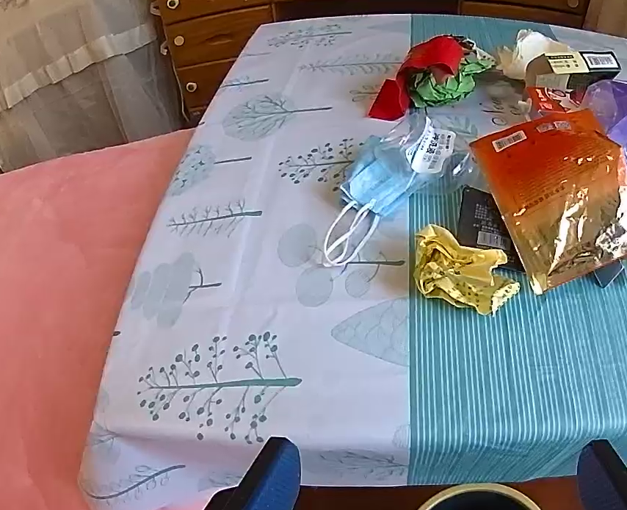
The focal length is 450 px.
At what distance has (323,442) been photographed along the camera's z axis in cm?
27.2

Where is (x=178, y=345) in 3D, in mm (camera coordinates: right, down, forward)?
(-106, 65, 334)

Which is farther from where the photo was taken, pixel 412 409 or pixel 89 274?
pixel 89 274

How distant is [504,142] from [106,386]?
38.1cm

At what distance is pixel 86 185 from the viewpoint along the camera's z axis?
723 millimetres

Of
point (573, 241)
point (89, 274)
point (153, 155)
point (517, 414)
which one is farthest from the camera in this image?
point (153, 155)

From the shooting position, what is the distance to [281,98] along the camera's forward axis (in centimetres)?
53.0

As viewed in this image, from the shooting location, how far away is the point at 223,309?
1.140 ft

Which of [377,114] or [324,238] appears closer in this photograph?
[324,238]

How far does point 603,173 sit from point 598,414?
0.180m

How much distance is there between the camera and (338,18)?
2.231ft

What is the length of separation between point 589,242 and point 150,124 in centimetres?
141.7

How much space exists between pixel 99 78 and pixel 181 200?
105.6 cm

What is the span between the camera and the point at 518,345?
28.5cm

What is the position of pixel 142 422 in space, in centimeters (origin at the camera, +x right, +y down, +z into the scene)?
(-13.1, 11.3, 29.9)

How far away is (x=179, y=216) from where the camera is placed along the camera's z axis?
1.397 ft

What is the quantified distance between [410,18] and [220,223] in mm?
483

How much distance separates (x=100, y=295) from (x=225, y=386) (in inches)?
13.11

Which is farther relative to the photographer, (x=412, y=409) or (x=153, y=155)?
(x=153, y=155)

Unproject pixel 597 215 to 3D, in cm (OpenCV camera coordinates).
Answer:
(20.4, -3.6, 28.3)

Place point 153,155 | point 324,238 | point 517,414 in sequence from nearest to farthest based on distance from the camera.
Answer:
point 517,414 → point 324,238 → point 153,155

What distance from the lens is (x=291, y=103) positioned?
51.9cm

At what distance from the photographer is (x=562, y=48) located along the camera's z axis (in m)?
0.442
